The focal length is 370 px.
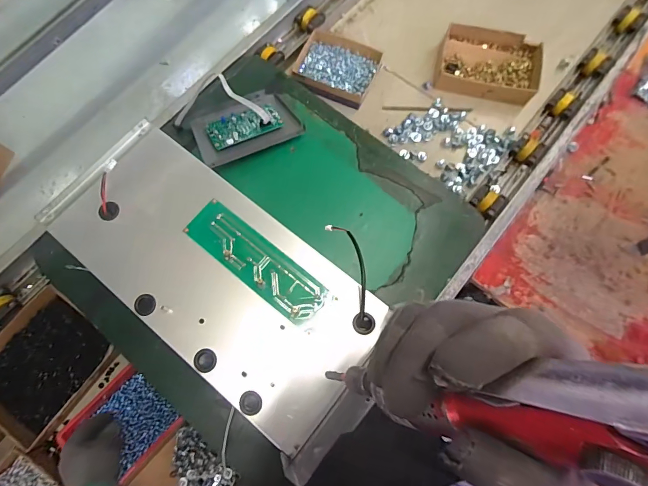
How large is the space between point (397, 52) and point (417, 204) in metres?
0.446

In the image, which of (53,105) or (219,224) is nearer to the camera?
(219,224)

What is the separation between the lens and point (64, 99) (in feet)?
2.365

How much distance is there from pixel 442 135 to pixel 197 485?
0.831 m

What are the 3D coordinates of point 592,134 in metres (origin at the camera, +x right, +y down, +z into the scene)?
(0.534, -0.218, 0.815)

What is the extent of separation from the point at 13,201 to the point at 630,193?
3.863 feet

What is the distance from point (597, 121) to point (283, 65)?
2.180 feet

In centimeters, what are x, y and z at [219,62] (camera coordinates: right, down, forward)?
(-22.7, -38.6, 77.5)

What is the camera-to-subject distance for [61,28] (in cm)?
44.5

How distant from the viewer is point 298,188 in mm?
704

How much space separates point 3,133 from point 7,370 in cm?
43.8

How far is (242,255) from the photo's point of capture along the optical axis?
1.508 feet

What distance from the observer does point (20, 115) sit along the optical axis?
66.3 centimetres

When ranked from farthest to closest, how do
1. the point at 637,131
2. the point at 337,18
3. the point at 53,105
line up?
1. the point at 337,18
2. the point at 637,131
3. the point at 53,105

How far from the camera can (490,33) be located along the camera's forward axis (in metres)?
0.923

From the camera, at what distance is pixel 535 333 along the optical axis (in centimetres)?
14.8

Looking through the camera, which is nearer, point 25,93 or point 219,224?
point 219,224

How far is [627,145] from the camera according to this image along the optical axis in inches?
31.93

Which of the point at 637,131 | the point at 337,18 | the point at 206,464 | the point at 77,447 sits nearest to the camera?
the point at 77,447

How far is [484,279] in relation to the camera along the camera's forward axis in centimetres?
69.3

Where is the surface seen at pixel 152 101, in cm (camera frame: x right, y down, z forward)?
(-36.9, -30.2, 76.0)

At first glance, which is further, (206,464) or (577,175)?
(577,175)

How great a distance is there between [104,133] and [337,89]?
1.648 feet
